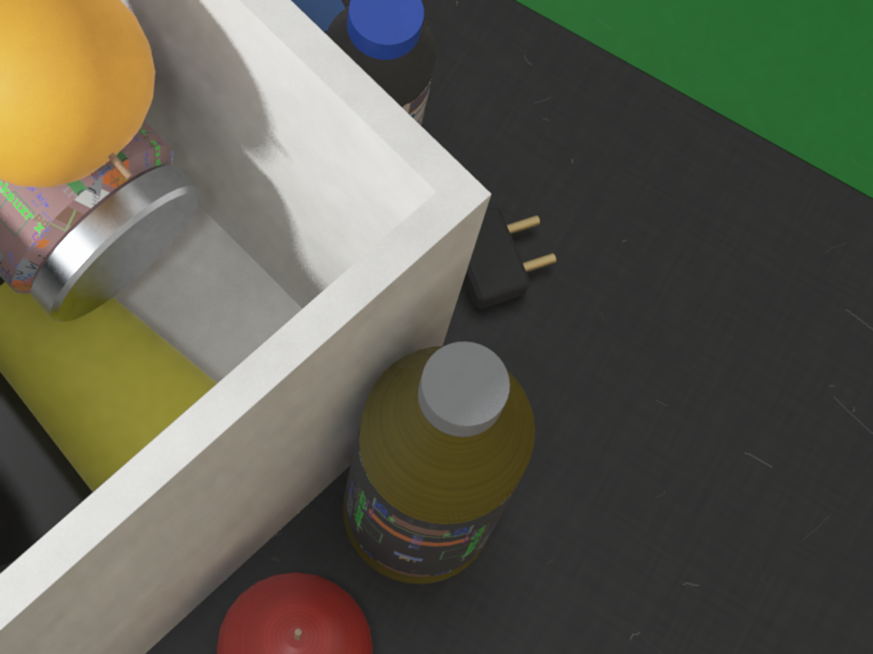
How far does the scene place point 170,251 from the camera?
0.86 metres

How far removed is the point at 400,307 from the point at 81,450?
0.552ft

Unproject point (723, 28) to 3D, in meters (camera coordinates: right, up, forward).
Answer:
(0.281, 0.292, 1.956)

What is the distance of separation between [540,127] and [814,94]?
3.584ft

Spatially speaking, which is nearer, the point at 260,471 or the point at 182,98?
the point at 260,471

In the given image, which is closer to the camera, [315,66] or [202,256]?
[315,66]

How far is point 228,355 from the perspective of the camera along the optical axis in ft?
2.79

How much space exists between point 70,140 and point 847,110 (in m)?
1.38

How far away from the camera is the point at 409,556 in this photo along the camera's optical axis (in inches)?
30.99

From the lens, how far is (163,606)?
761 millimetres

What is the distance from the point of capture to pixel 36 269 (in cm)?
73.8

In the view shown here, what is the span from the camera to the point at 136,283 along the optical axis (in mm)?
859

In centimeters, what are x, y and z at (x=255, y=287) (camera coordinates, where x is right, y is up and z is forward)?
(-7.8, 1.7, 86.3)

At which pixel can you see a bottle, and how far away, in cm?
(436, 461), 69.9 cm

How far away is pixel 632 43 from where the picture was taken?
1.94 metres

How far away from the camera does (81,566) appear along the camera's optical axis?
60.7 cm

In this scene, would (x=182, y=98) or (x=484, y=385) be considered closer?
(x=484, y=385)

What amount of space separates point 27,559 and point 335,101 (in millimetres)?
182
